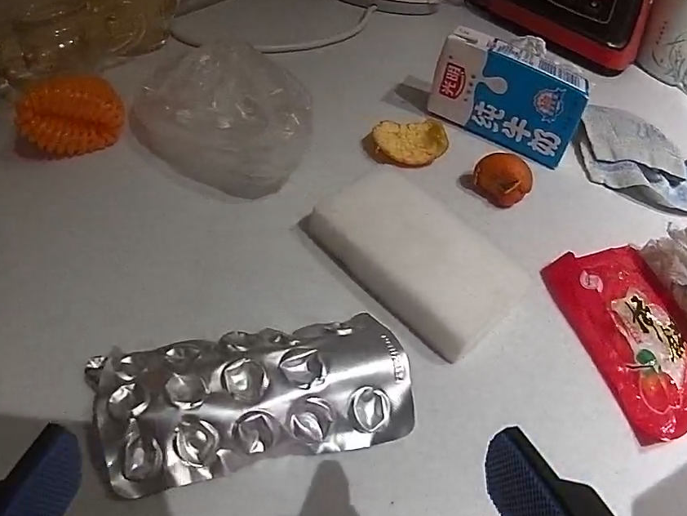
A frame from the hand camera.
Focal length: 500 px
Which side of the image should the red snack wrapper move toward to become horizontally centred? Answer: left
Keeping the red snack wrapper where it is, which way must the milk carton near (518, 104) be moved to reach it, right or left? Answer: right
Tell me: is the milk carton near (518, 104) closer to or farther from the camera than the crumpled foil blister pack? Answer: farther
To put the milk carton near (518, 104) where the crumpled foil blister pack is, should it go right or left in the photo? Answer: left
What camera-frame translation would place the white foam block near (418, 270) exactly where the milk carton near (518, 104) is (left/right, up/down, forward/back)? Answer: right by 100 mm, then up by 119 mm, then forward by 79 mm
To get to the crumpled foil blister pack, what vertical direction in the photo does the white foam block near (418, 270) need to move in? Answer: down
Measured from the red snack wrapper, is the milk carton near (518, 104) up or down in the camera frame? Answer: up
